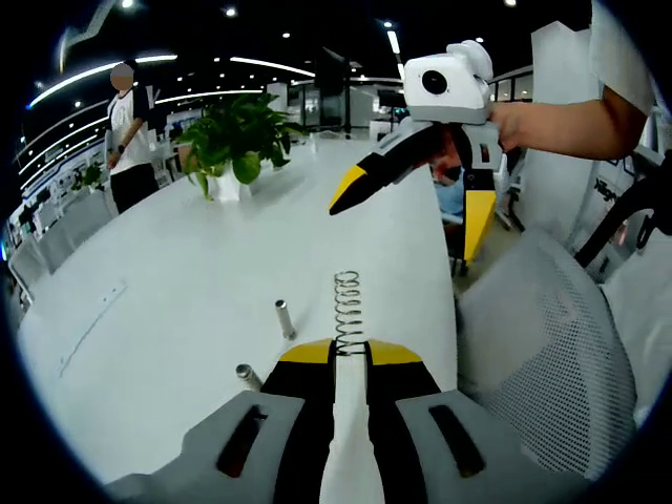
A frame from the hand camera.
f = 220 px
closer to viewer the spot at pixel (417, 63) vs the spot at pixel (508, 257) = spot at pixel (417, 63)
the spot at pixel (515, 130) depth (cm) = 16.4
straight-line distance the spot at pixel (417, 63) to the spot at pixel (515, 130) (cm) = 13.3
